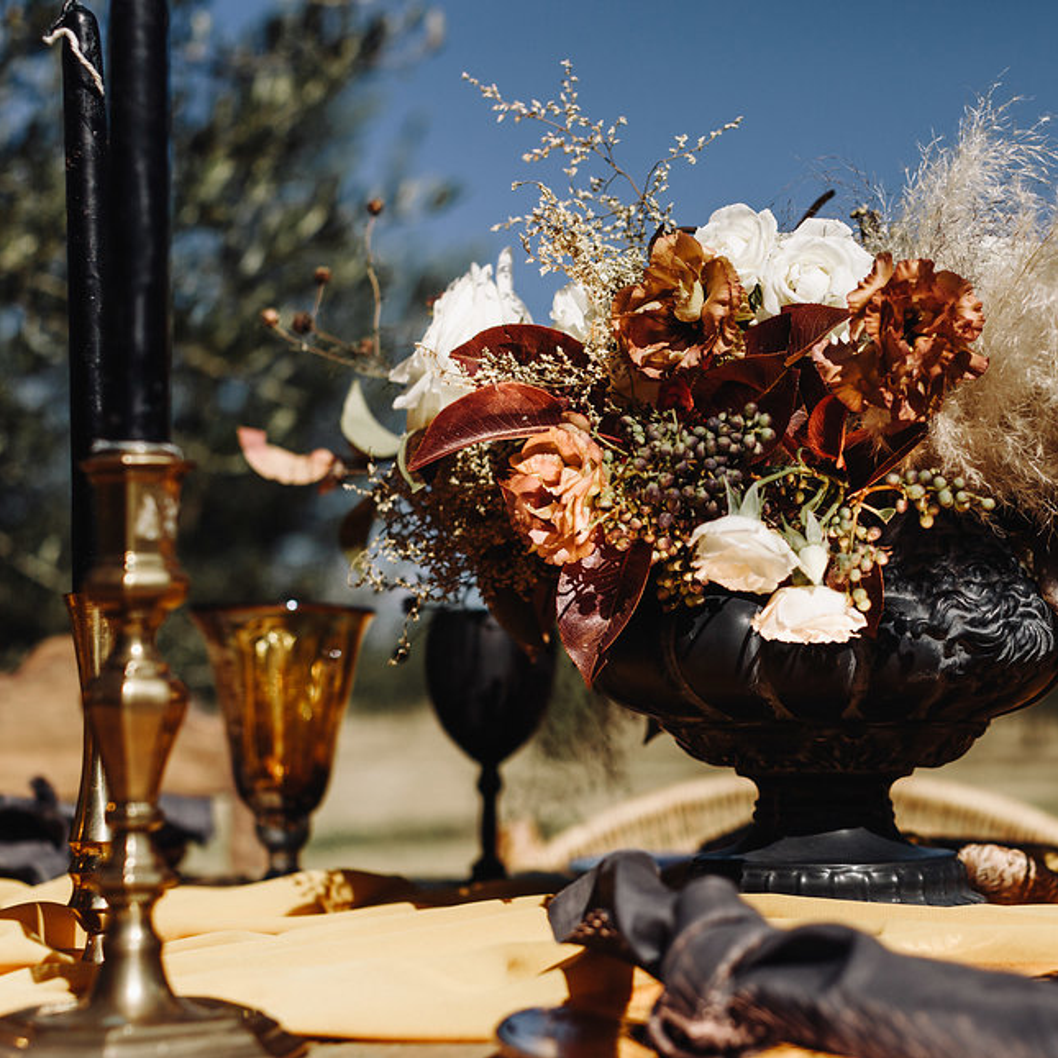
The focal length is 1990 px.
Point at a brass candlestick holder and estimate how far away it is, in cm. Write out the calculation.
Position in the image: (89, 784)
Opposite edges: (82, 597), (92, 963)
Size in pixels = √((92 - 82)² + (963 - 597)²) = 366 px
Physical size ≈ 16.2 cm
Depth = focal length · physical size / size in pixels = 1990 · 16.2 / 366 = 88.1 cm
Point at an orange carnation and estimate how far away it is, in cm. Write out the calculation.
Position in the image: (902, 345)
Opposite edges: (861, 427), (952, 273)
Size in pixels = √((952 - 861)² + (427 - 273)²) = 179 px
Physical size ≈ 8.0 cm
Depth = focal length · physical size / size in pixels = 1990 · 8.0 / 179 = 88.9 cm
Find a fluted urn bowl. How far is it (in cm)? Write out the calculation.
Position in the image: (847, 709)
Opposite edges: (702, 760), (1055, 615)
Size in pixels = √((1055 - 702)² + (760 - 615)²) = 382 px
Physical size ≈ 18.2 cm
Depth = focal length · physical size / size in pixels = 1990 · 18.2 / 382 = 94.8 cm
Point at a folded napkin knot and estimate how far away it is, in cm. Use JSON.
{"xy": [896, 999], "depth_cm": 64.5}
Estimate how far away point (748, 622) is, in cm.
92.1
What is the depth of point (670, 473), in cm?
91.1
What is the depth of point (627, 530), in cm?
91.0
